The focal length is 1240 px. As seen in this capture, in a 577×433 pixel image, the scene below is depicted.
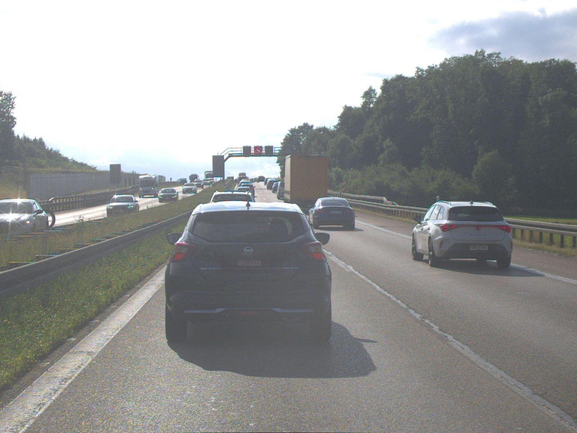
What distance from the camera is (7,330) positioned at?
10.9 meters

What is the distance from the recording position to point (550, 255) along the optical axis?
106 feet

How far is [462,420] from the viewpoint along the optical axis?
8.55 meters

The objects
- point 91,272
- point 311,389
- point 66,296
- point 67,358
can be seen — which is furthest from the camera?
point 91,272

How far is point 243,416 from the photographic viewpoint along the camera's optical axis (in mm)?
8679

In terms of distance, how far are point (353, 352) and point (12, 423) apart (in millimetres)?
4642

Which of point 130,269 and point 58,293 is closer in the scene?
point 58,293

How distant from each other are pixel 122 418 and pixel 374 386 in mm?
2397

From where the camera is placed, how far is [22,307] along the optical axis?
41.5ft

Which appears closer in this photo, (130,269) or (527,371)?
(527,371)

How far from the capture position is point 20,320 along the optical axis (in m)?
12.3

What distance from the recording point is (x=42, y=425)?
8.29 metres

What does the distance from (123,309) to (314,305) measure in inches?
207

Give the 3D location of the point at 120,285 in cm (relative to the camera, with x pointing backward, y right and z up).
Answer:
(-1858, -253, -103)

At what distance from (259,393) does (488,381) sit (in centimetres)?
207

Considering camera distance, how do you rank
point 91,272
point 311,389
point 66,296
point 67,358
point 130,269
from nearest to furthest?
point 311,389 < point 67,358 < point 66,296 < point 91,272 < point 130,269

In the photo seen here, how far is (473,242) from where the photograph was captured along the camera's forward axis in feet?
84.8

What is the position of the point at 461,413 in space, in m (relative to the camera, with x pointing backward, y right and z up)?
(-8.90, 1.24, -1.40)

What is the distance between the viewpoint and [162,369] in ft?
36.0

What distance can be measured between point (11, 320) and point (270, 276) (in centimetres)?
261

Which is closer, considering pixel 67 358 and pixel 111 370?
pixel 111 370

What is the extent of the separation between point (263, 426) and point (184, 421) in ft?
1.82

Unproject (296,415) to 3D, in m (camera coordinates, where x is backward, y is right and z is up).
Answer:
(-8.82, 0.06, -1.41)
